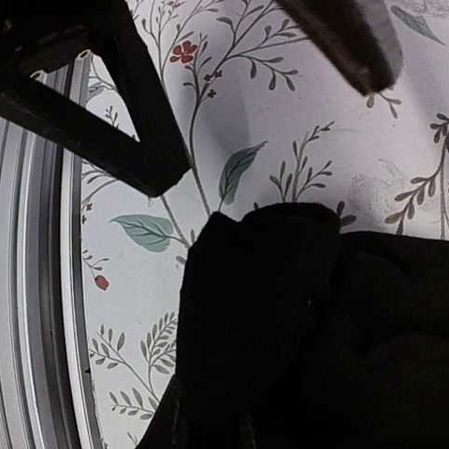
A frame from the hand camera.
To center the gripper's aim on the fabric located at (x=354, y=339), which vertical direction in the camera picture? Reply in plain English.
Shift up.

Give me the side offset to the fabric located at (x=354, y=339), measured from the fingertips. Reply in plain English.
Just about 1.5 inches to the right.

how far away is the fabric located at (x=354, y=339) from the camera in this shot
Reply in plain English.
Estimated at 3.0 inches.

